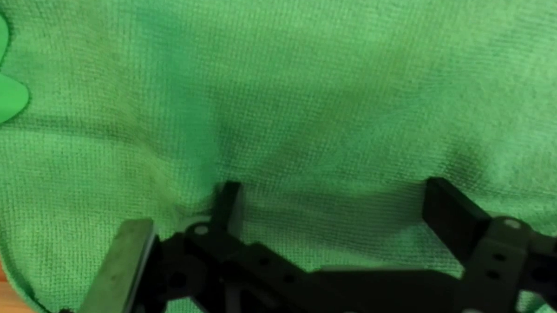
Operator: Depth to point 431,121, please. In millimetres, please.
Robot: 149
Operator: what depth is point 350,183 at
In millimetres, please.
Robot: 160
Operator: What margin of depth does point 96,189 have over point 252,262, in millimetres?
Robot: 74
